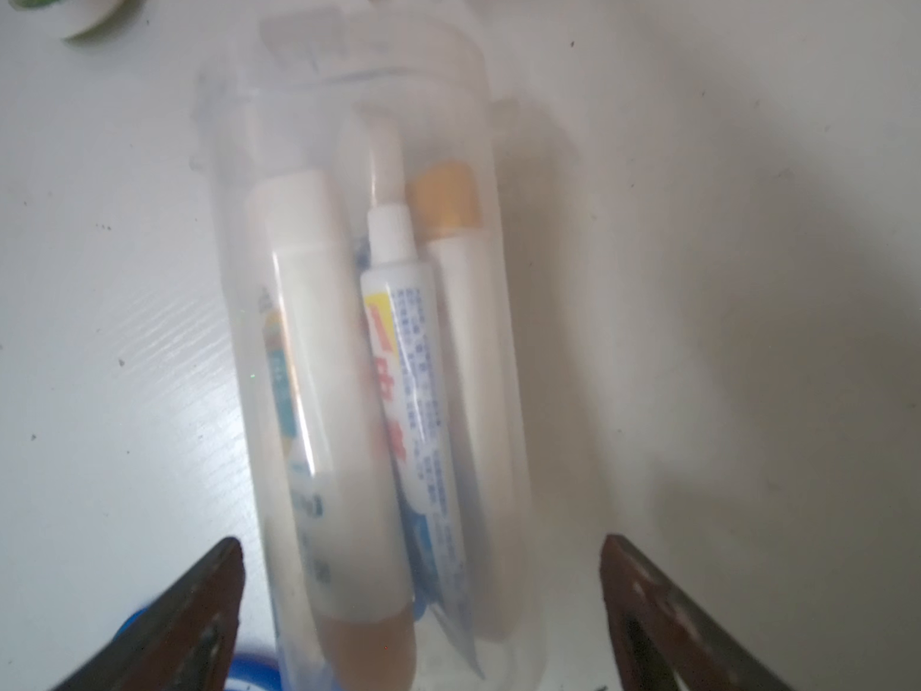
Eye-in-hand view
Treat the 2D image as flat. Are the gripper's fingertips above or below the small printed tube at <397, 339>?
below
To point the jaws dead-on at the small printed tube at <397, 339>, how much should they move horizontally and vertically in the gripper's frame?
left 5 millimetres, up 41 millimetres
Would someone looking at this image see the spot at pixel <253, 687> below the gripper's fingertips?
yes
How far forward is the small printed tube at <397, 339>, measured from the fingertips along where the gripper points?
30 millimetres
